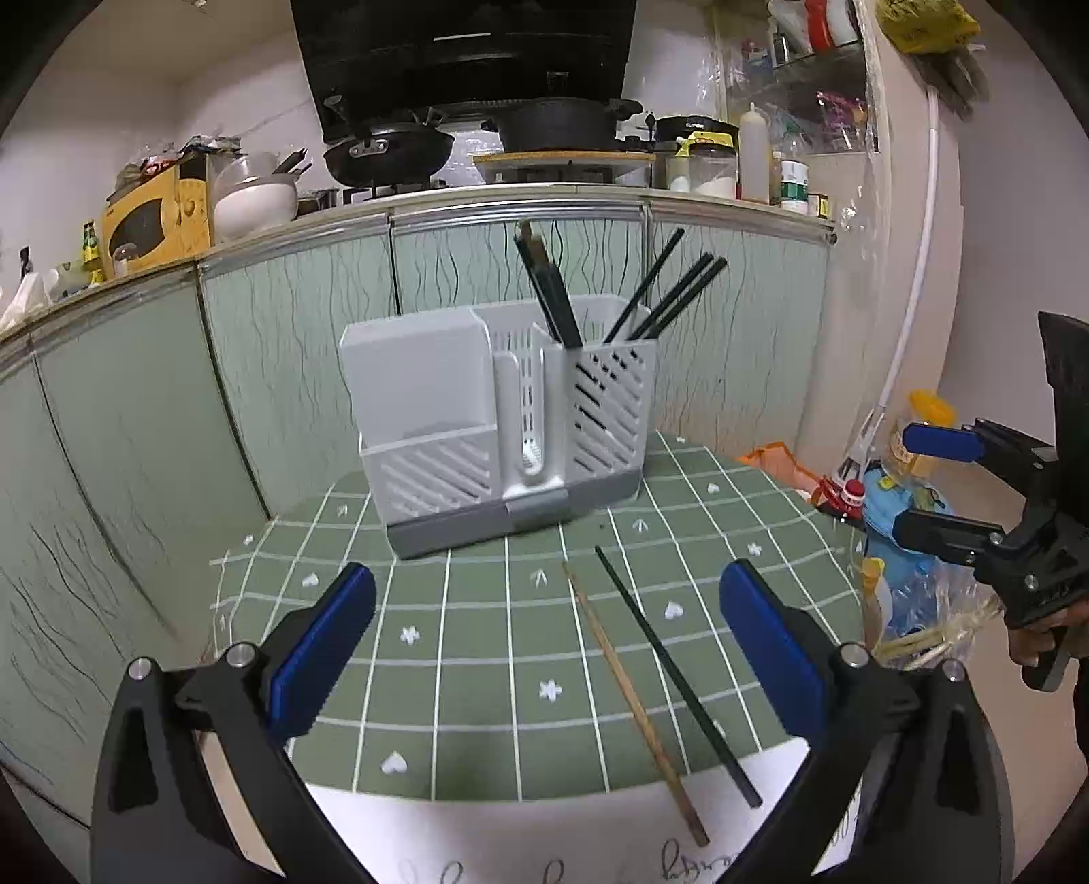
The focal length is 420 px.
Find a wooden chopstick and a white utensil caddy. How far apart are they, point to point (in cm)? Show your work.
Wooden chopstick: at (648, 732), depth ≈ 20.3 cm
White utensil caddy: at (493, 431), depth ≈ 30.6 cm
Difference in the image plane ≈ 20.6 cm
Depth difference = 30.6 − 20.3 = 10.3 cm
Distance = √(difference in the image plane² + depth difference²) = √(20.6² + 10.3²) = 23.0 cm
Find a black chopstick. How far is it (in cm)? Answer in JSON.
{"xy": [678, 679], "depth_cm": 23.4}
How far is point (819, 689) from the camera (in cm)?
5.6
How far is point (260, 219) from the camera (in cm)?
56.8
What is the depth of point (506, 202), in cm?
61.7
